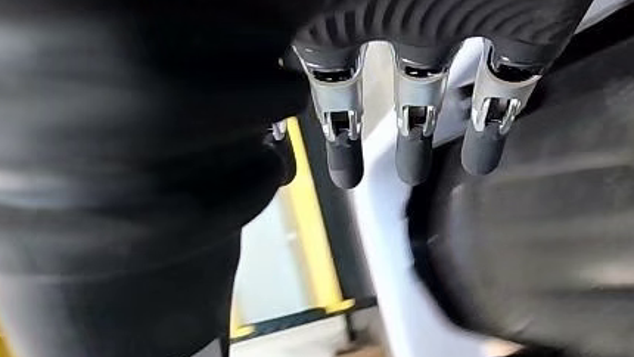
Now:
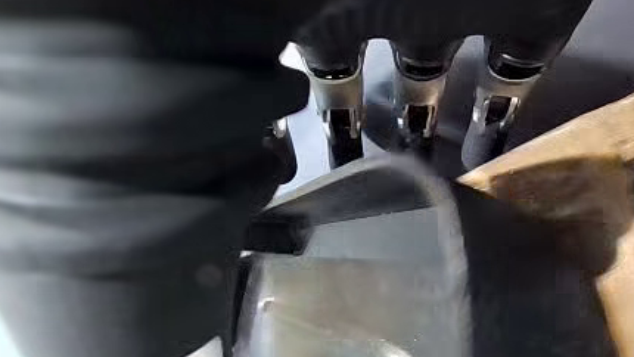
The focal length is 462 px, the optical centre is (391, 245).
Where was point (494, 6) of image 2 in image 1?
on the gripper
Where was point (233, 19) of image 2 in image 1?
on the gripper
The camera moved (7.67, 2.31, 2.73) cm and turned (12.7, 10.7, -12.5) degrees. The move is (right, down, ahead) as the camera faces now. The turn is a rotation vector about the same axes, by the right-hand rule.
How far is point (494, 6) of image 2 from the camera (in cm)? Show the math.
In image 1: it moves with the camera, so can't triangulate
Estimated depth ≈ 7.5 cm
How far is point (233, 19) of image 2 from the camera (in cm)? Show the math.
In image 1: it moves with the camera, so can't triangulate
Estimated depth ≈ 5.0 cm
